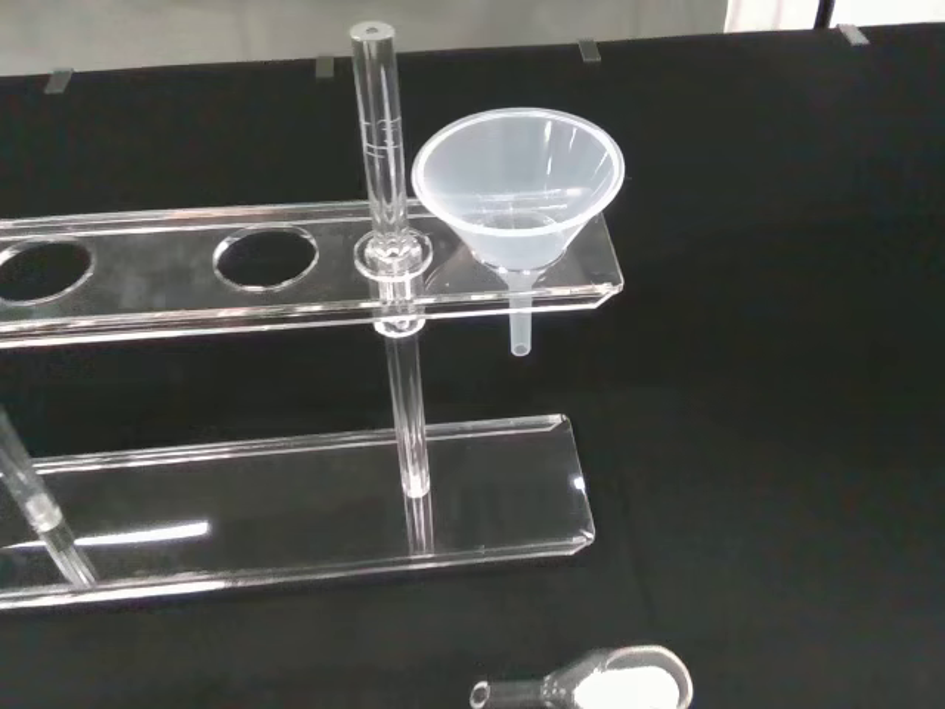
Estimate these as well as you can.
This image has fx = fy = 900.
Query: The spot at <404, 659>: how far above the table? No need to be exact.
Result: about 0 cm
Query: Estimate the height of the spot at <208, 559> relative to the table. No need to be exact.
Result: about 0 cm
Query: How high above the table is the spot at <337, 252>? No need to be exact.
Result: about 18 cm
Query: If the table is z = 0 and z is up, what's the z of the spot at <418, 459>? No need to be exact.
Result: about 4 cm
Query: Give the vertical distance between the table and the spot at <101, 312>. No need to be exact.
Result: about 18 cm
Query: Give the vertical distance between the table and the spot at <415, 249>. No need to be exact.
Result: about 18 cm
